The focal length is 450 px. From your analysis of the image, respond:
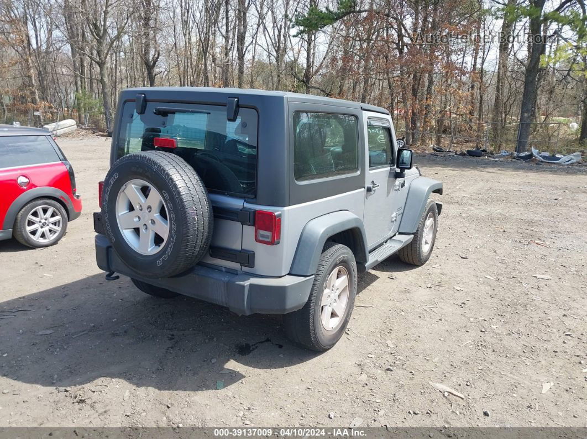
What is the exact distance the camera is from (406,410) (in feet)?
9.82

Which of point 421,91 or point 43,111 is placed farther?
point 43,111

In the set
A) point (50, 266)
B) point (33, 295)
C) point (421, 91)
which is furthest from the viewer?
point (421, 91)

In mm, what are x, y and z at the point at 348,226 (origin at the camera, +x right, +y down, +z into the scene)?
(449, 59, 3633)

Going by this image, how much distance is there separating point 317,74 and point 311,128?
22045mm

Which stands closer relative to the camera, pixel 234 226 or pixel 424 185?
pixel 234 226

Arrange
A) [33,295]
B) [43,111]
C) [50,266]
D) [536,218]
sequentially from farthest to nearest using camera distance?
[43,111] > [536,218] > [50,266] > [33,295]

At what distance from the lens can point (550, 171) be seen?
48.7ft

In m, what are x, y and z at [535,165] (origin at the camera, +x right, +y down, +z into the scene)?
(8.72, -1.93, 16.05)

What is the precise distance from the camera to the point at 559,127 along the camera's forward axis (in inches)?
765

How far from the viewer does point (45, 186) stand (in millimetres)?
6023

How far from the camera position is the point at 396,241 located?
16.8 ft

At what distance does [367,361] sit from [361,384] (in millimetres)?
332

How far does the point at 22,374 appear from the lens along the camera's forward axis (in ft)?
10.6

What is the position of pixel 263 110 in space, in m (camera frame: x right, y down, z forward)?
(-0.20, -0.74, 3.03)

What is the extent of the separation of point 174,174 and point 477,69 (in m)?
27.9

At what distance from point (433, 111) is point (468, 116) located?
5.51 ft

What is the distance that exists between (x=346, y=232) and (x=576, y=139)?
2181 cm

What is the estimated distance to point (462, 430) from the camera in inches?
111

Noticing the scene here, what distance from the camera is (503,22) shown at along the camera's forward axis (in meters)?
23.7

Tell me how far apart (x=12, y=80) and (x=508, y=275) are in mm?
40949

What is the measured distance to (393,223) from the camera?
5.10 m

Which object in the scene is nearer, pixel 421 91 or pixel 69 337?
pixel 69 337
